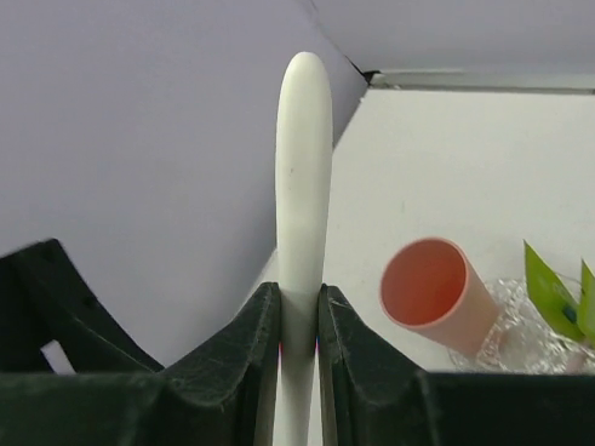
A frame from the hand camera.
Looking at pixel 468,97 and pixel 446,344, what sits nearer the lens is pixel 446,344.
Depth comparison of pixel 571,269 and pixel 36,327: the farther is pixel 571,269.
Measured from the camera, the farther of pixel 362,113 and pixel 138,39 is pixel 362,113.
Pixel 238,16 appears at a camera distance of 28.3 in.
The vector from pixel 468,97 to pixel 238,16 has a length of 14.1 in.
